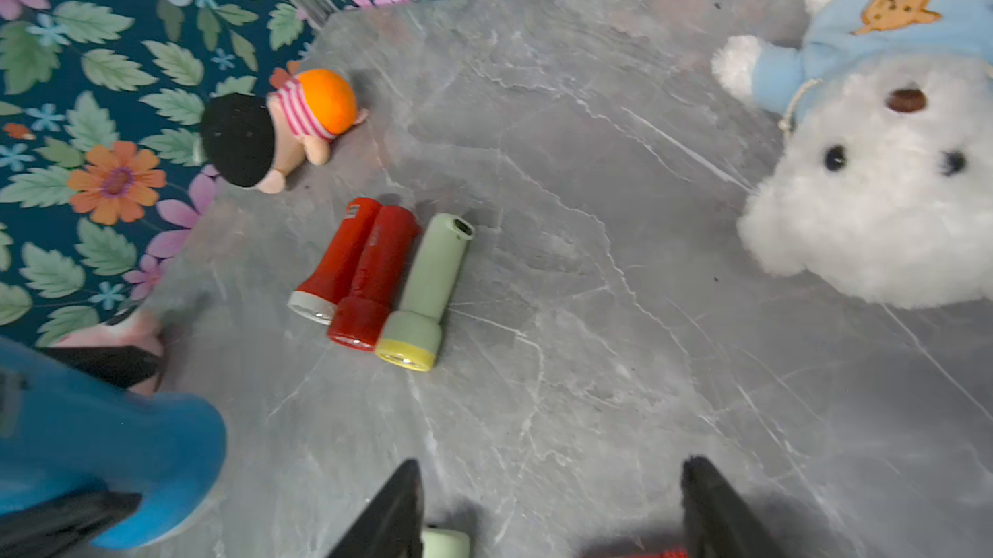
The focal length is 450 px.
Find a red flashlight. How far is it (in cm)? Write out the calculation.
Position in the image: (365, 307)
Endpoints: (348, 346), (405, 208)
Span in pixels = sqrt((405 - 348)^2 + (346 - 208)^2) = 149 px
True span: about 12.4 cm
Depth = focal length * true span / span in pixels = 450 * 12.4 / 149 = 37.4 cm
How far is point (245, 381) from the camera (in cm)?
44.4
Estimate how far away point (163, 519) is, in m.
0.15
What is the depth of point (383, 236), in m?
0.41
